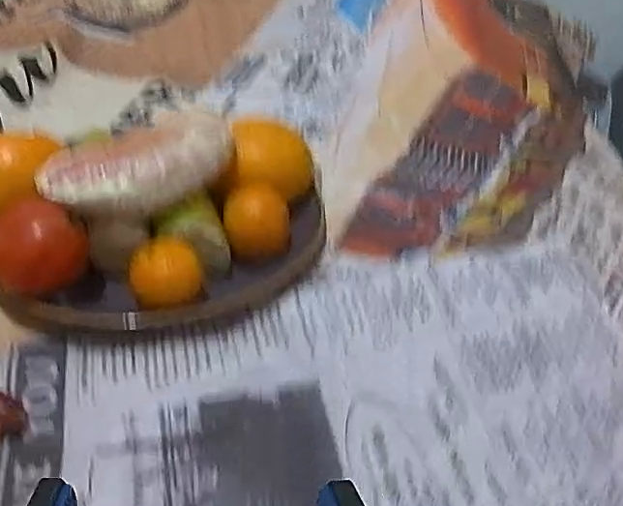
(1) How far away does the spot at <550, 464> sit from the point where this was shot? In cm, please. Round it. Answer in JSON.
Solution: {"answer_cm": 23}
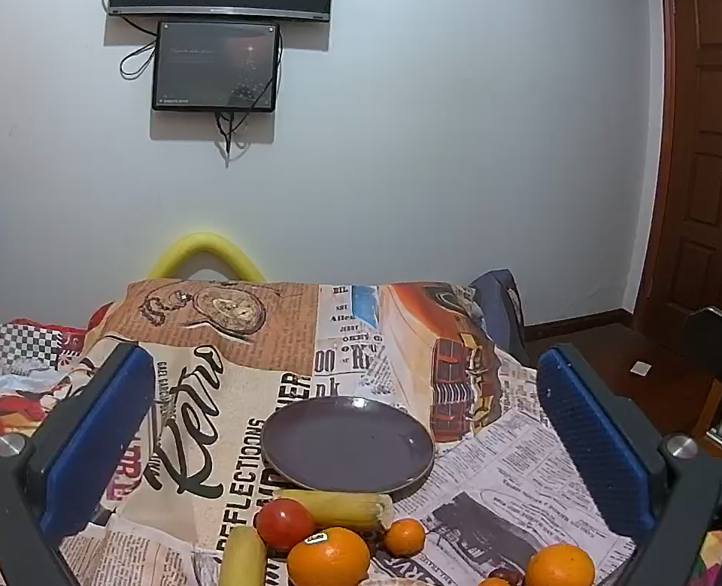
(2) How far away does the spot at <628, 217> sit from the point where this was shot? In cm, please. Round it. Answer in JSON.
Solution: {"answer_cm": 210}
